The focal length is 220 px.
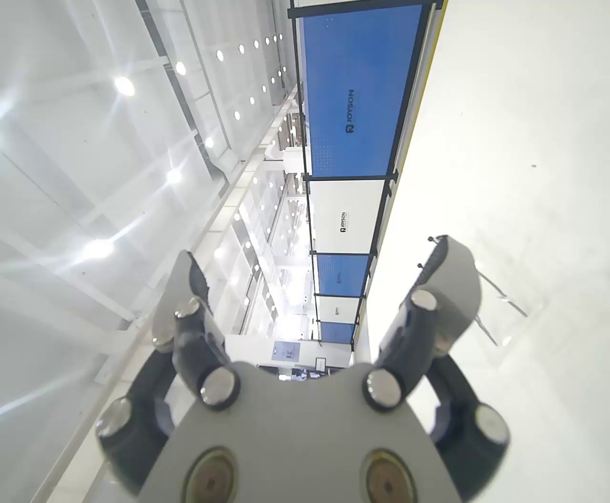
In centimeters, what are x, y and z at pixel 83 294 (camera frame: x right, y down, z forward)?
(-283.5, 70.1, 253.6)

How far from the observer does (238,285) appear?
16.312 ft

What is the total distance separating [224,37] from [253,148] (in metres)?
2.102

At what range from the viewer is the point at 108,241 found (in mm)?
2687

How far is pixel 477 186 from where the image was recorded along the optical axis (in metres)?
0.235

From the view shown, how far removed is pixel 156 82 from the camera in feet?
10.346

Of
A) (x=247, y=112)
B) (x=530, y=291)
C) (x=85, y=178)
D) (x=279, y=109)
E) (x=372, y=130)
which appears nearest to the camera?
(x=530, y=291)

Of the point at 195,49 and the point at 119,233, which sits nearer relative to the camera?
the point at 119,233

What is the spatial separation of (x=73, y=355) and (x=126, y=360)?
0.570 meters

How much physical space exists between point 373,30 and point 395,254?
146.3 centimetres

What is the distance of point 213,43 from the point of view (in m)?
4.040

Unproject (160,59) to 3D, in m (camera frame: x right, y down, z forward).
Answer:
(-2.372, -2.634, 3.163)

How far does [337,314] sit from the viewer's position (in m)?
4.949

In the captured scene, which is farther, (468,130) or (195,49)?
(195,49)

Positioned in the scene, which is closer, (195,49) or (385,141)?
(385,141)

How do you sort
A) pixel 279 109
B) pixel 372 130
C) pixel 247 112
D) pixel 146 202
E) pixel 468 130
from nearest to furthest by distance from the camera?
pixel 468 130, pixel 372 130, pixel 146 202, pixel 247 112, pixel 279 109

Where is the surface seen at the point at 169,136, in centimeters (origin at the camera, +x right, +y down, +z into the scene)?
(-237.8, -157.4, 336.0)

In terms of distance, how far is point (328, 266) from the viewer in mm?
3959

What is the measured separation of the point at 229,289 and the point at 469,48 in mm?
5144

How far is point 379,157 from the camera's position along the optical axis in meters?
1.936

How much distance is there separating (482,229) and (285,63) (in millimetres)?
8143

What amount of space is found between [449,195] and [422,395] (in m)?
0.344

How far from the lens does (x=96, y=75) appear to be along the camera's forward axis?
2492mm
